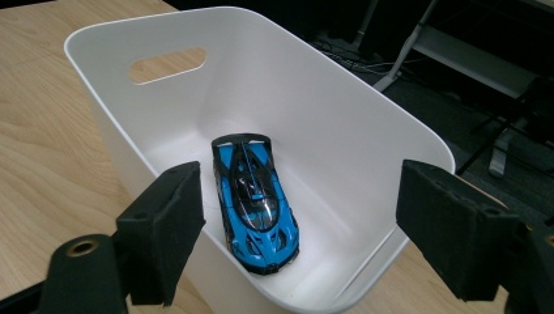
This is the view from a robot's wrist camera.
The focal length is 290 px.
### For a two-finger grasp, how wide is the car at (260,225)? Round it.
6 cm

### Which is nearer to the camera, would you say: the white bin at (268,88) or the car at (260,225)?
the car

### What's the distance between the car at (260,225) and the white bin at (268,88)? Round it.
16 cm

